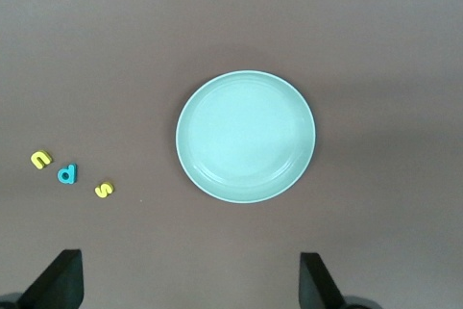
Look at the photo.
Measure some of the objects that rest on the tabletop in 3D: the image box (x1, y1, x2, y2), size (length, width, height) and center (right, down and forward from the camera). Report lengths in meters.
1. turquoise plate: [176, 70, 316, 203], [0.195, 0.192, 0.017], [0.021, -0.024, 0.547] m

